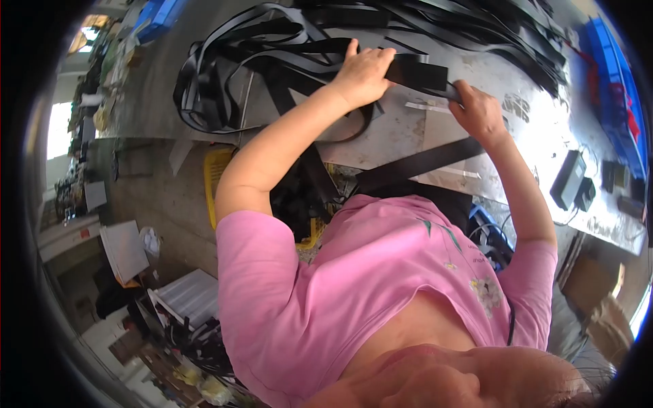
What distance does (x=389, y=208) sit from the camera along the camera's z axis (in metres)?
0.362

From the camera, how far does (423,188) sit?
0.462 m

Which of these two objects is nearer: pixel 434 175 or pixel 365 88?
pixel 365 88

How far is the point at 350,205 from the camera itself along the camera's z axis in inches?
19.04

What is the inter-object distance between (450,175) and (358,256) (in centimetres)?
26.9

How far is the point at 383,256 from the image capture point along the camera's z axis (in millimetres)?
234

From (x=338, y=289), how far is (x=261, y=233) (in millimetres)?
101

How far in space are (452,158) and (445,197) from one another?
99 mm

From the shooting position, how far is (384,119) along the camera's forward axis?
38.0cm

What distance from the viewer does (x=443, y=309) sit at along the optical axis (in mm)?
171

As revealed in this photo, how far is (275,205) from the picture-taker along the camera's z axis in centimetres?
89.1

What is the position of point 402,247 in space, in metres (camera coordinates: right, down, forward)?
(0.071, 0.055, 0.247)

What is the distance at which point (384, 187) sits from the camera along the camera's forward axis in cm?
45.4

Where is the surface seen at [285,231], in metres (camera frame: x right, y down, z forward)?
(-0.076, 0.037, 0.258)

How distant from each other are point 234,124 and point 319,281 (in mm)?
435

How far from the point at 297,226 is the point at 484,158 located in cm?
77.7

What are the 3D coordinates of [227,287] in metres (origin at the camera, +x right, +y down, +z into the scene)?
(-0.114, 0.082, 0.166)

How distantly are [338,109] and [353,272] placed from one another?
0.210 m

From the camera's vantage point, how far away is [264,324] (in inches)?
5.58

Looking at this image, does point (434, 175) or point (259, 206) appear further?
point (434, 175)
